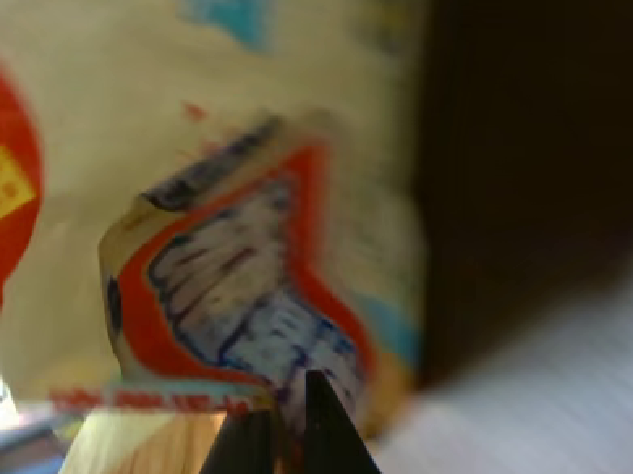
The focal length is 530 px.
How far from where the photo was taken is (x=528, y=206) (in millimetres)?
111

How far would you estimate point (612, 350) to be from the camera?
0.350 ft

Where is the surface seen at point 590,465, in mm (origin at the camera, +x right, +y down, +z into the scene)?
(60, 51, 122)

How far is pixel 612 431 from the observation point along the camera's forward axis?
0.373 ft

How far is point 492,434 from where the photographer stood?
0.146m

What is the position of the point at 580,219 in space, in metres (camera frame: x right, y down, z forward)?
(0.049, -0.003, 0.103)

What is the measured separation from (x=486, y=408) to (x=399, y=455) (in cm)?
6.0

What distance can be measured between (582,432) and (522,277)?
3.7 cm

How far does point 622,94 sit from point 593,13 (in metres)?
0.014

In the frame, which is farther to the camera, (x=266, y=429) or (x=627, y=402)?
(x=627, y=402)

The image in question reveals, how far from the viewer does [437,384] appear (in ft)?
0.520

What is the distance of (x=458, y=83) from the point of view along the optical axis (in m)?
0.114

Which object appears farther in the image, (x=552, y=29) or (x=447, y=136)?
(x=447, y=136)

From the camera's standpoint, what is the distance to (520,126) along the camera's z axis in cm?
10.6

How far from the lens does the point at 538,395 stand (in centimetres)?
12.8

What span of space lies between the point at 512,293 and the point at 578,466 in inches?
1.68

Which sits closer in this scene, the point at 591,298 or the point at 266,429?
the point at 266,429

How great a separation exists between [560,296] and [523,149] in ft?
0.104

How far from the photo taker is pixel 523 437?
5.36 inches

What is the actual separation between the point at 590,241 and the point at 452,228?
3.4 centimetres

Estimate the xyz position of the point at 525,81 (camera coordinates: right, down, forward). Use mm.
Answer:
(39, -29, 102)
